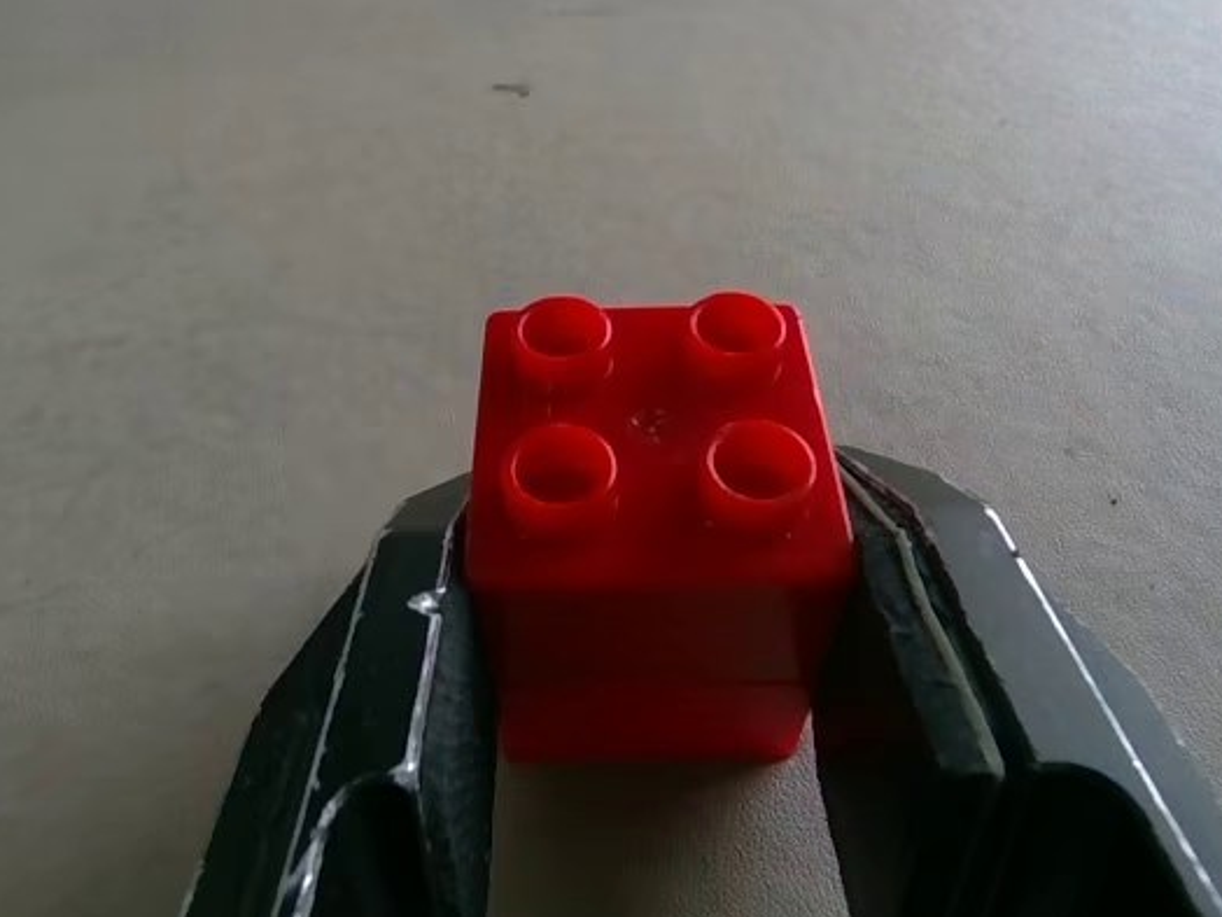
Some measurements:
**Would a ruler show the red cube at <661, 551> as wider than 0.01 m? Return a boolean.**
true

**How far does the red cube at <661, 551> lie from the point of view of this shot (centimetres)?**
7.1 cm

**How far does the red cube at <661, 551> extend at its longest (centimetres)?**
4.5 cm

